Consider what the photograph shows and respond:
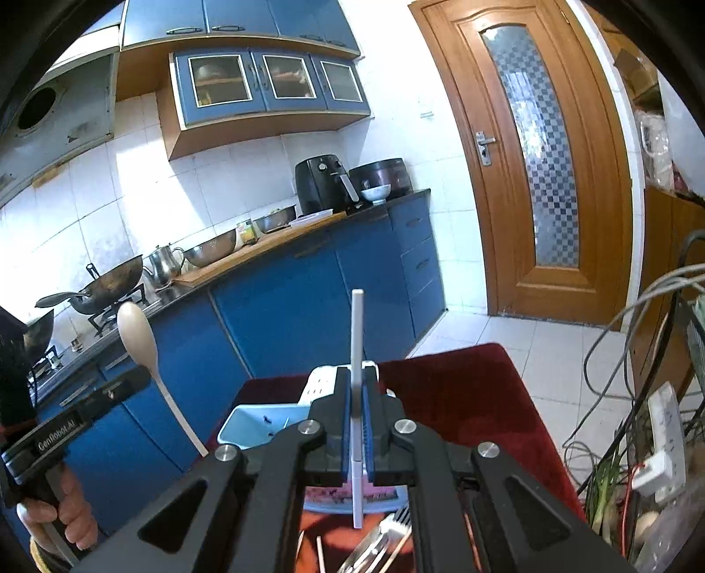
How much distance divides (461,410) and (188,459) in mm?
765

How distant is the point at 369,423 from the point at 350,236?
3.276 ft

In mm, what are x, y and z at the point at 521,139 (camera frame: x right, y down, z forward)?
(815, -807, 934)

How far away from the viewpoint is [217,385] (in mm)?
684

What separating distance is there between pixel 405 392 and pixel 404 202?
109.3 centimetres

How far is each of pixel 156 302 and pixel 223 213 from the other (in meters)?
0.698

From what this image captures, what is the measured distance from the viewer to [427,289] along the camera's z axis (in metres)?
1.516

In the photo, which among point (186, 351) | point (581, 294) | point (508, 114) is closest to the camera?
point (186, 351)

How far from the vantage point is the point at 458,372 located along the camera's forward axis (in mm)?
438

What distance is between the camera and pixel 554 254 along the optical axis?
1.109 m

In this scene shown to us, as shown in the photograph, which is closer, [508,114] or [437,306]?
[508,114]

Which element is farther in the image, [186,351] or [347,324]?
[347,324]

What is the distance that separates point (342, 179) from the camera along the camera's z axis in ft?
3.700

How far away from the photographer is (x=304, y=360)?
0.916 meters

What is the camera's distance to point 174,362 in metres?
0.590

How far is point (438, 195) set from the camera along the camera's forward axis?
4.596 feet

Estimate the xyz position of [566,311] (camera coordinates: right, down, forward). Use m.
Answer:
(1.183, 0.030, 1.156)
